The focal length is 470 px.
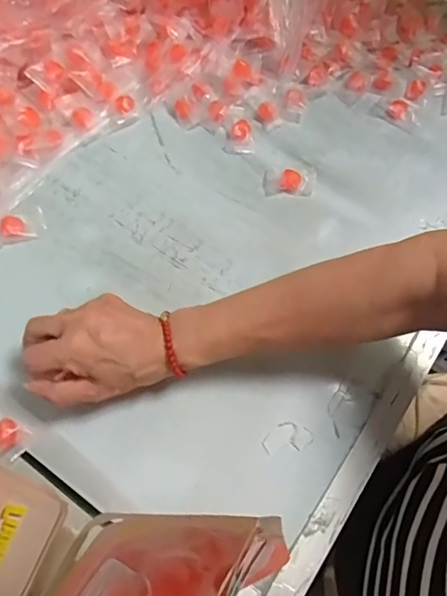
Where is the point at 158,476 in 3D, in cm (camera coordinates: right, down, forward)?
(-5.3, 14.8, 40.0)

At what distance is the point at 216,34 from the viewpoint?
0.552 meters

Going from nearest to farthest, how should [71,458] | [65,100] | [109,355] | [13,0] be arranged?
1. [109,355]
2. [71,458]
3. [13,0]
4. [65,100]

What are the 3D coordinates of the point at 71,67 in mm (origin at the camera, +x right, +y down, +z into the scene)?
(-164, -251, 512)

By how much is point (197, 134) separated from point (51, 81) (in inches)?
6.43

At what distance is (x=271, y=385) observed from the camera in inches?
16.54

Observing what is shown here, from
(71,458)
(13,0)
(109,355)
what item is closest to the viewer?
(109,355)

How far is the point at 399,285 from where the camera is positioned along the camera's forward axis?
31.4 cm

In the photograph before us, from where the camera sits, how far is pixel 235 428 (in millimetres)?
408

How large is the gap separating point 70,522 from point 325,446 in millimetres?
216

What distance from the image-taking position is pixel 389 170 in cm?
50.7

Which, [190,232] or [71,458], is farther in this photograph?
[190,232]

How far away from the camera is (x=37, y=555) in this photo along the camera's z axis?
320 mm

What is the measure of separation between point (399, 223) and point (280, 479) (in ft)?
0.932

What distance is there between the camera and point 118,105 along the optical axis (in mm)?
515

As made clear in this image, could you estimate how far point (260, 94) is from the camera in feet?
1.739

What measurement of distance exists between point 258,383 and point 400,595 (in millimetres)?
193

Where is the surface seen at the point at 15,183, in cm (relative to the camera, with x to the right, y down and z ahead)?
(-21.1, -11.7, 48.8)

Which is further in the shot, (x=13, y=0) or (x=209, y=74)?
(x=209, y=74)

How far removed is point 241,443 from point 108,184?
0.961 feet

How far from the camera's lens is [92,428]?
0.409m

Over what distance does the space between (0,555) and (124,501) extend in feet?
0.312
